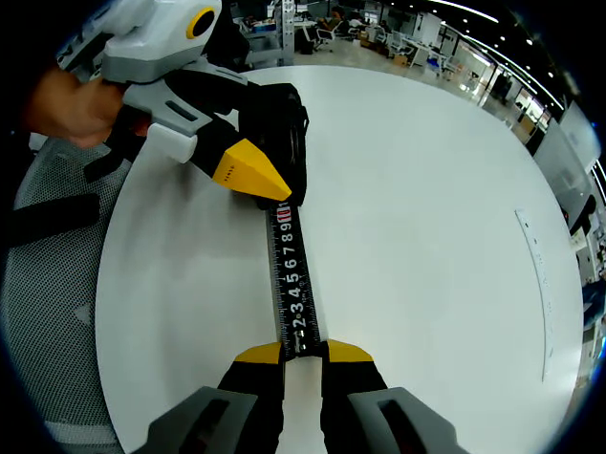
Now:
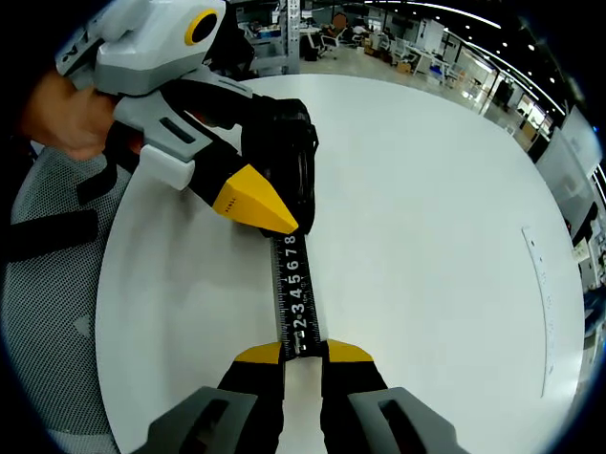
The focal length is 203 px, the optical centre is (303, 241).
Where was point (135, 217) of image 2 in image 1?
[135, 201]
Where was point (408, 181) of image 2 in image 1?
[399, 160]
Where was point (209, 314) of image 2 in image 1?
[207, 286]
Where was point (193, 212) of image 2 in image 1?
[192, 193]
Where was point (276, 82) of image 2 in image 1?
[271, 73]
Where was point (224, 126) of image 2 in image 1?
[222, 112]
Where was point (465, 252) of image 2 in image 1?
[458, 228]
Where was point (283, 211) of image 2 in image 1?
[277, 178]
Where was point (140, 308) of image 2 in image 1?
[139, 285]
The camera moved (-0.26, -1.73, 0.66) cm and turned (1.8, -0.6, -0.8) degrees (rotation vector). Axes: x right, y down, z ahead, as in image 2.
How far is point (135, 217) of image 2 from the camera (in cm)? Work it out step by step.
In image 1: (135, 201)
Lens distortion: too large to triangulate
Depth: about 17.2 cm
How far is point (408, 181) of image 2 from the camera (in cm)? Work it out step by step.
In image 1: (399, 160)
Lens distortion: too large to triangulate
Depth: about 18.7 cm
